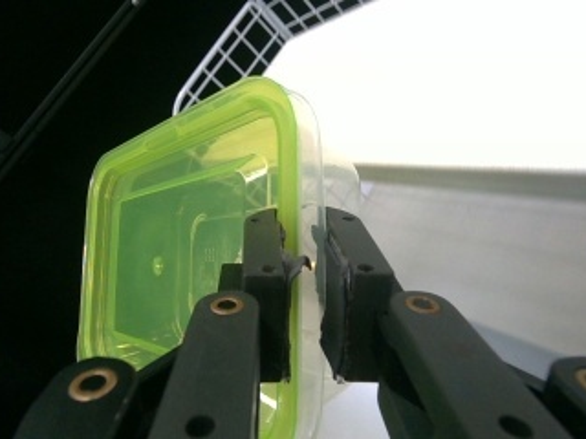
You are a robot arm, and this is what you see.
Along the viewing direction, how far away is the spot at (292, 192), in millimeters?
113
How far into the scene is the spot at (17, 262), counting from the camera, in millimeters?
1009
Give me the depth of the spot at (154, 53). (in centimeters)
110.4
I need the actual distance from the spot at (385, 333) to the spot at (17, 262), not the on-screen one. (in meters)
1.205
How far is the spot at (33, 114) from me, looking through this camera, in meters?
0.960
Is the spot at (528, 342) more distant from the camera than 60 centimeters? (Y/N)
N.
